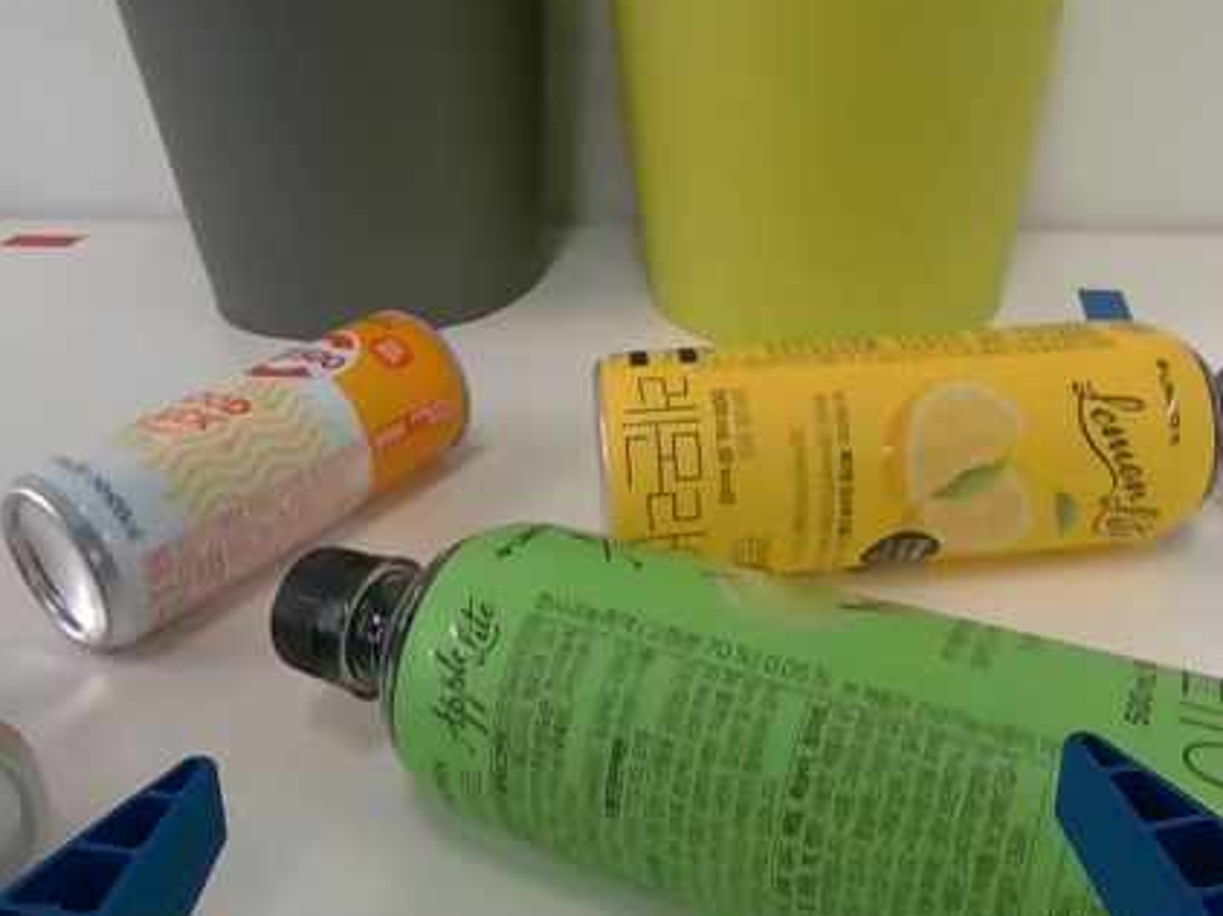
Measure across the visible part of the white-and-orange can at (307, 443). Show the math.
Real span ≈ 13.9 cm
Opposite edges: (29, 582), (460, 367)
Apparent span = √((460 - 29)² + (582 - 367)²) = 482 px
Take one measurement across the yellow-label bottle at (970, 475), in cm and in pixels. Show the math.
Real span ≈ 6.0 cm
Opposite edges: (961, 333), (976, 556)
Apparent span = √((976 - 961)² + (556 - 333)²) = 224 px
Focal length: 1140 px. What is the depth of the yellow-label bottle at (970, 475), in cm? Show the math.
Distance = focal length × real span / apparent span = 1140 × 6.0 / 224 = 30.5 cm
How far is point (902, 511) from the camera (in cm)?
29.5
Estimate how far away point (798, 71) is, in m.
0.400
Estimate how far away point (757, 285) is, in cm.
45.1
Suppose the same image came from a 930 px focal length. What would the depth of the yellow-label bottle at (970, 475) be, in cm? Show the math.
Distance = focal length × real span / apparent span = 930 × 6.0 / 224 = 24.9 cm
